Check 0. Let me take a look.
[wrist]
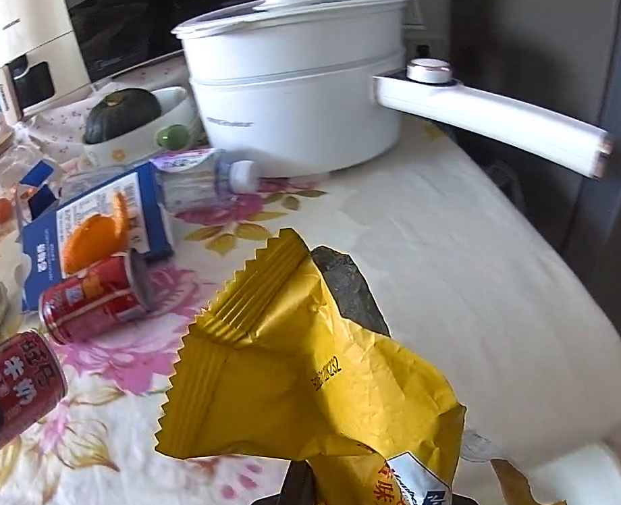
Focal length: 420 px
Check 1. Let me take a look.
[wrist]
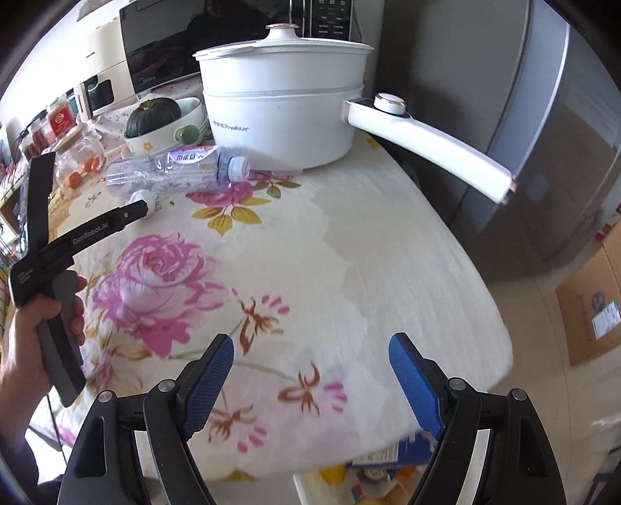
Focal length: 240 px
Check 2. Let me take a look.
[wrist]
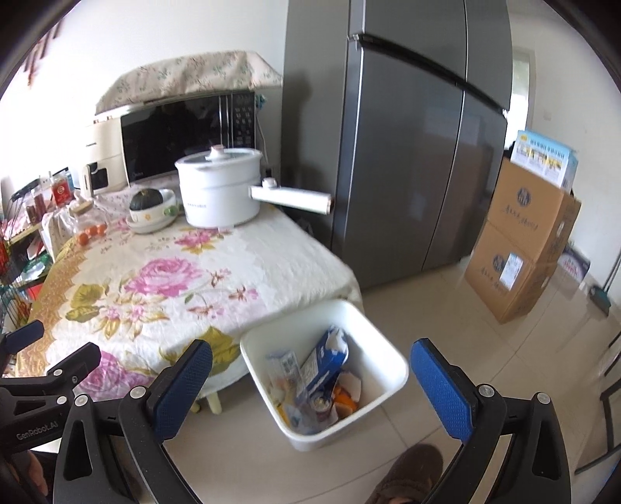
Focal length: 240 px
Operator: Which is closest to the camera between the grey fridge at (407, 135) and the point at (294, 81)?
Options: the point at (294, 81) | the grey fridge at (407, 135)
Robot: the grey fridge at (407, 135)
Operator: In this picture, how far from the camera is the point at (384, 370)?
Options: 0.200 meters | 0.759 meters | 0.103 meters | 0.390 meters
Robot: 0.390 meters
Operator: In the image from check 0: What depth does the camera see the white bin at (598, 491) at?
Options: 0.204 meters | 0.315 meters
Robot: 0.204 meters
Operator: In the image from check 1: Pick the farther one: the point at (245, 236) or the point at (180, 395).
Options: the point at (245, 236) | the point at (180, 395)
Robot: the point at (245, 236)
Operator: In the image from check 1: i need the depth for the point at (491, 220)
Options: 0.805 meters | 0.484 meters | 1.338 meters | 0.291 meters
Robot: 0.291 meters
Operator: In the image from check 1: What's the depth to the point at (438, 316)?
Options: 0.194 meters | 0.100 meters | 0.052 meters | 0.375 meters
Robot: 0.194 meters
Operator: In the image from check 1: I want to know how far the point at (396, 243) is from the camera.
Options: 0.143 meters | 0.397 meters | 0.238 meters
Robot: 0.238 meters
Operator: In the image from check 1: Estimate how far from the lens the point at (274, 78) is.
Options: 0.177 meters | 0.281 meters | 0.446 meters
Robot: 0.177 meters
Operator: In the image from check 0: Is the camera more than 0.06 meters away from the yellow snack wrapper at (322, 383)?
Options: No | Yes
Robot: Yes
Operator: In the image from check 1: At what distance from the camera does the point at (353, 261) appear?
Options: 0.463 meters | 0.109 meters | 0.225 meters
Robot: 0.225 meters
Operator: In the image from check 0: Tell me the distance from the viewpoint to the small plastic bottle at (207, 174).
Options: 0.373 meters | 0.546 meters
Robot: 0.373 meters
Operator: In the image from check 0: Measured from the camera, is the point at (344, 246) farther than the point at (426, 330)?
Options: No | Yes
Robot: Yes
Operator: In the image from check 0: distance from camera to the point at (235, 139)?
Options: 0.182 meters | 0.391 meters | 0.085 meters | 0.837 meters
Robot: 0.391 meters
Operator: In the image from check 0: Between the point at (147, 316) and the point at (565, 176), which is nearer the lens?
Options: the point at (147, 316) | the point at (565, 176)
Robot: the point at (147, 316)
